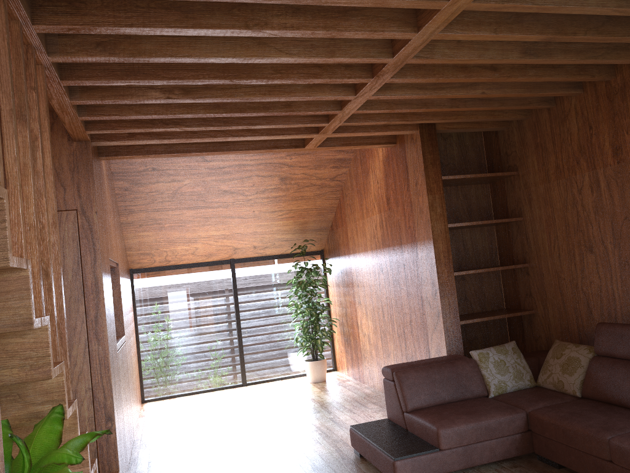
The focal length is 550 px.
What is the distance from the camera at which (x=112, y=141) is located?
364 centimetres

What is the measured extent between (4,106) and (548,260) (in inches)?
148

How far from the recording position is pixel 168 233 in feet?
19.8

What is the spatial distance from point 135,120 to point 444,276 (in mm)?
2479

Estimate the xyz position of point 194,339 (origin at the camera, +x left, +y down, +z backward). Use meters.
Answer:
(1.55, 1.19, -6.56)

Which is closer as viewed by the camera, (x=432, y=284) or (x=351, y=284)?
(x=432, y=284)

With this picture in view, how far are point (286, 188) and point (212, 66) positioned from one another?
317 cm

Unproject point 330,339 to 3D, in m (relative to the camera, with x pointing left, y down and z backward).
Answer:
(-0.07, 1.14, -6.24)

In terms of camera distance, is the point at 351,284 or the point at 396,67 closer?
the point at 396,67

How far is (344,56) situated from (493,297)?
2907 mm

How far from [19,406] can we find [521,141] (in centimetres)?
388

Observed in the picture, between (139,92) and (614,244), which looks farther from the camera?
(614,244)

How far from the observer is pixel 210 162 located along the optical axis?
529 centimetres

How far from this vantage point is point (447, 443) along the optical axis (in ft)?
10.4

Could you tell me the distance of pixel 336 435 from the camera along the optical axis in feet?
14.0

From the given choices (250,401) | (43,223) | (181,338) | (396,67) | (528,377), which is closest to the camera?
(43,223)

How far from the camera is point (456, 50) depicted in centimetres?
282

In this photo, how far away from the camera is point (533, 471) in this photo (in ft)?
10.4

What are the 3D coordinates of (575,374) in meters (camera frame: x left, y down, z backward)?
(-1.62, 0.87, -3.51)

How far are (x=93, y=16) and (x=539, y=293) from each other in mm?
3680

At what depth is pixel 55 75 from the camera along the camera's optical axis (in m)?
2.46

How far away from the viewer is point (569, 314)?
404 cm

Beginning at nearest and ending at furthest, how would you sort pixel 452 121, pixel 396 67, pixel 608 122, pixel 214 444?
pixel 396 67, pixel 608 122, pixel 452 121, pixel 214 444
